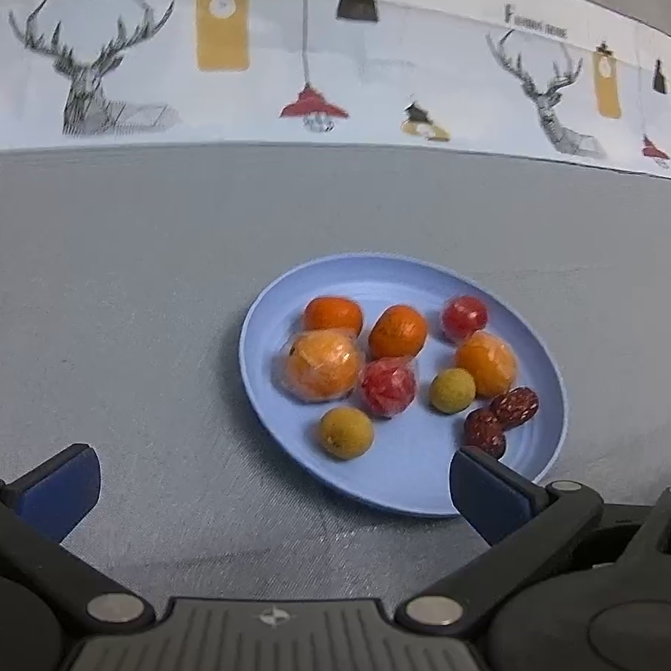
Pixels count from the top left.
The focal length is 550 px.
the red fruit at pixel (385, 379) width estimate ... 3 cm
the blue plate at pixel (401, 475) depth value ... 27 cm
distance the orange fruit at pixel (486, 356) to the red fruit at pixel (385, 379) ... 7 cm
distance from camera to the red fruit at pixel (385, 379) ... 29 cm
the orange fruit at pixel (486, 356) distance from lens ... 31 cm
